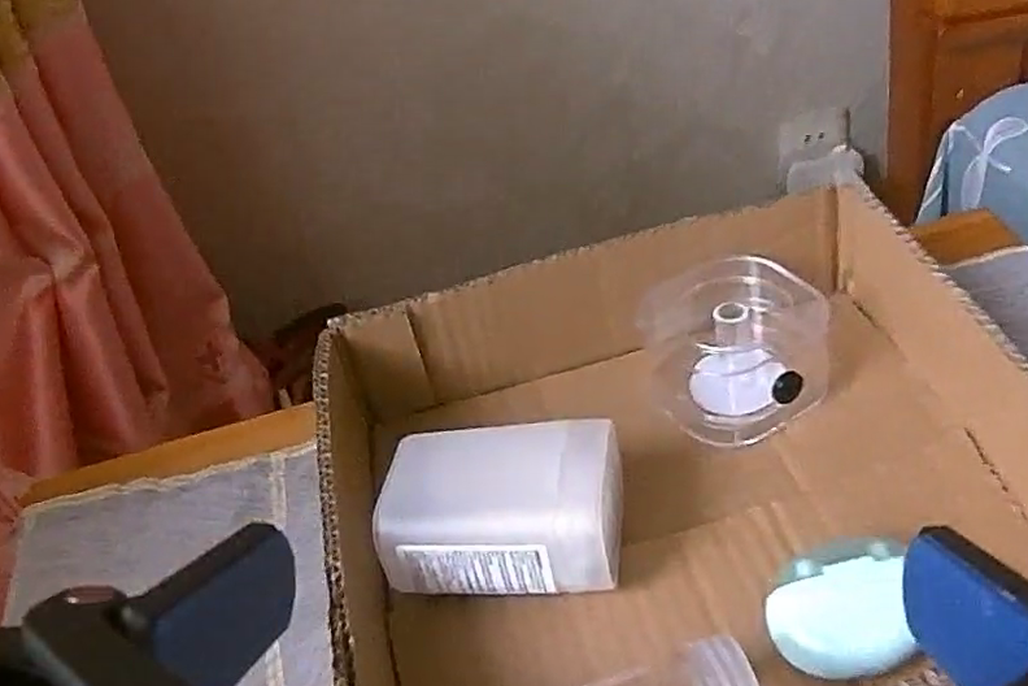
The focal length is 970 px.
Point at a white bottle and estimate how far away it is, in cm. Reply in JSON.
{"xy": [505, 509], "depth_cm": 33.2}
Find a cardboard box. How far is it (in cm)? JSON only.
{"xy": [931, 428], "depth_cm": 39.2}
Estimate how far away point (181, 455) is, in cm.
46.0
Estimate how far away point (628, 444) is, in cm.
41.5
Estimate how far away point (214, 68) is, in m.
0.847
